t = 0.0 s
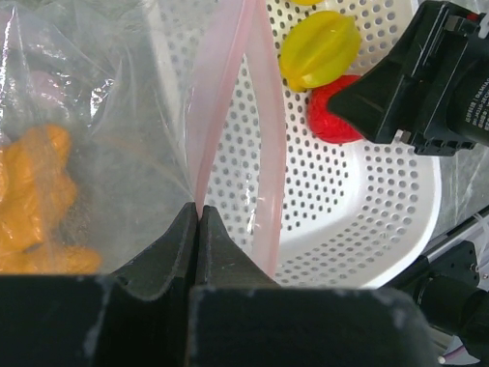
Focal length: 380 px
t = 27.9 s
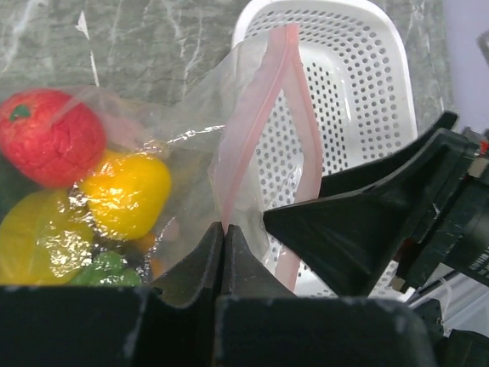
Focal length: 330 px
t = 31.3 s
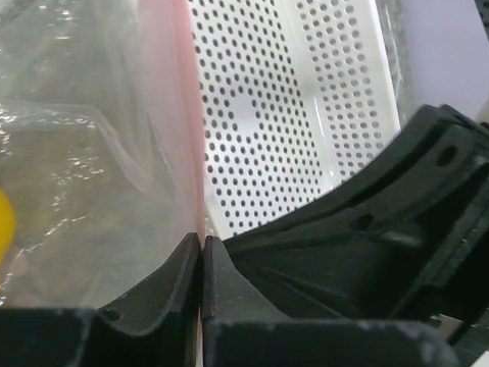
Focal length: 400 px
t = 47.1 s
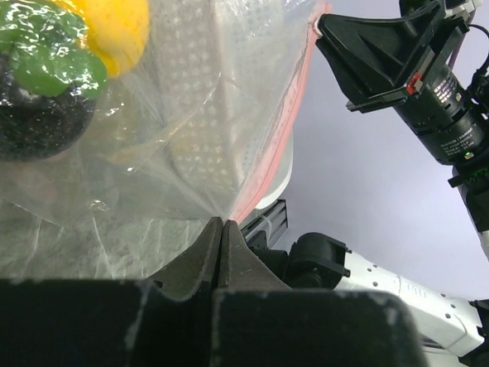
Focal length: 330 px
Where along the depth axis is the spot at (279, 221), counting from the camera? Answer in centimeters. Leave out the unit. 72.4
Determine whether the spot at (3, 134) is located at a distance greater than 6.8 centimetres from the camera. yes
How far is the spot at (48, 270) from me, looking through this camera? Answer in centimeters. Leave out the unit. 20.6
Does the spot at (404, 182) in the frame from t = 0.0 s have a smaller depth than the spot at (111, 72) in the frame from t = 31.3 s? no
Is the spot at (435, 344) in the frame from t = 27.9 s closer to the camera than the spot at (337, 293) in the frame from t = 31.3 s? no
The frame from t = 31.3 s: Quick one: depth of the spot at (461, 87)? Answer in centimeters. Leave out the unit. 60.1
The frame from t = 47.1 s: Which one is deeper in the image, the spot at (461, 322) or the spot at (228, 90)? spot at (461, 322)
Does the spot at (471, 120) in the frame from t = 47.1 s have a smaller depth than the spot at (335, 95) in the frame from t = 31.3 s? yes
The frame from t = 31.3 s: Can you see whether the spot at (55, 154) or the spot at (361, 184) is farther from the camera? spot at (55, 154)
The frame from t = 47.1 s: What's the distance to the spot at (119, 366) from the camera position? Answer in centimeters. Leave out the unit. 3.0
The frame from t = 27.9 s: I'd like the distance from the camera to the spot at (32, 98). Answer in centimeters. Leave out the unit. 23.6
